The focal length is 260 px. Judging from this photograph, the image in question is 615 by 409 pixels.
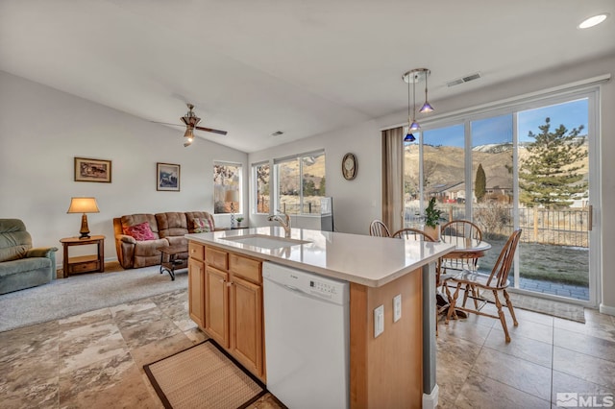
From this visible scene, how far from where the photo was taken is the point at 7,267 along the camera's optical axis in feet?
11.3

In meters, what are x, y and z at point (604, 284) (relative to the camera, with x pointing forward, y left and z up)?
(2.69, -3.06, -0.83)

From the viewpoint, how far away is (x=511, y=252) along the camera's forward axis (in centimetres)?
227

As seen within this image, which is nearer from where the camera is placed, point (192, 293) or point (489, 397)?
point (489, 397)

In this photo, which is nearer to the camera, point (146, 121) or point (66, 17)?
point (66, 17)

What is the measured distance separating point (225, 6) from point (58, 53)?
3.12 metres

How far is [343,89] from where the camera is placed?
143 inches

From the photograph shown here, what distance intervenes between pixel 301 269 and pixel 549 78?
11.9 feet

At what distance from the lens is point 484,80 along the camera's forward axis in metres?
3.16

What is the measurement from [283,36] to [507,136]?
3003 mm

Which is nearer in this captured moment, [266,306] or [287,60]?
[266,306]

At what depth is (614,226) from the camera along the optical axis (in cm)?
265

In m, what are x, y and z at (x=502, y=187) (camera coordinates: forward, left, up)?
(3.38, -2.51, 0.22)

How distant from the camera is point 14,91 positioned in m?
4.45

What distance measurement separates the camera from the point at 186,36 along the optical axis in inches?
113

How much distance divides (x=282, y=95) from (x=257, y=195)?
3.79m

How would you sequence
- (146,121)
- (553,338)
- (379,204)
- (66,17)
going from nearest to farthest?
(553,338) < (66,17) < (379,204) < (146,121)

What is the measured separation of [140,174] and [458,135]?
6.16 meters

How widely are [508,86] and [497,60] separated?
2.24 ft

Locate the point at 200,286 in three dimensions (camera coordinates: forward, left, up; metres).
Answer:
(2.31, 0.95, -0.73)

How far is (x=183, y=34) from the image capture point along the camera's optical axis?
2854 millimetres

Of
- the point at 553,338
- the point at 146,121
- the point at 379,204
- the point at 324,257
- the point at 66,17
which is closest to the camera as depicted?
the point at 324,257

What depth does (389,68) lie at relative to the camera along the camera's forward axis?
118 inches
